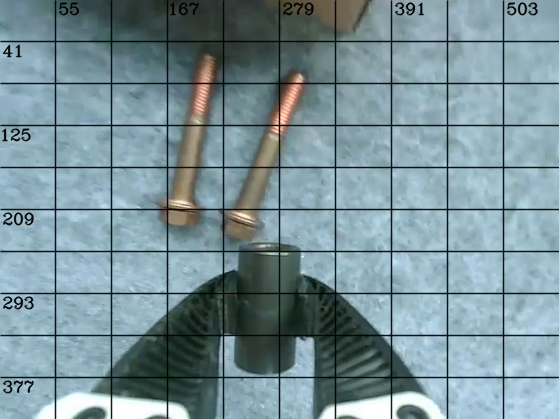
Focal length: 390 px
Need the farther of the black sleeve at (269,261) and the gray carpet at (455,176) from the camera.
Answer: the gray carpet
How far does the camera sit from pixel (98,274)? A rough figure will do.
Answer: ~18 centimetres
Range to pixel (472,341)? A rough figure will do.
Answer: ~19 centimetres
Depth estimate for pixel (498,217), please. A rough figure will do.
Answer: ~18 centimetres
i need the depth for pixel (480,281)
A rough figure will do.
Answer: ~18 centimetres
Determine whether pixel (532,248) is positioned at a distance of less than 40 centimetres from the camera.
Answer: yep
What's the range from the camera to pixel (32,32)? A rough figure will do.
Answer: ~17 centimetres
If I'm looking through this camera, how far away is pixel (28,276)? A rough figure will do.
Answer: ~18 centimetres
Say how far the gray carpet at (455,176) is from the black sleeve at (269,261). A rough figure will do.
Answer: ~11 centimetres
